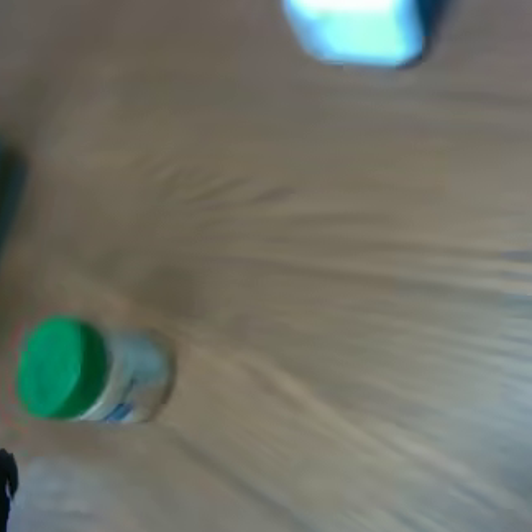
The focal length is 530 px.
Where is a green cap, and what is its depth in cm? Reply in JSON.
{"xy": [63, 370], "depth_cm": 33.5}
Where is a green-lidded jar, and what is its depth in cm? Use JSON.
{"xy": [96, 376], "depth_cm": 33.8}
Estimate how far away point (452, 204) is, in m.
0.32
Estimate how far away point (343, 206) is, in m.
0.36
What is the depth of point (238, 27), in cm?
46.8
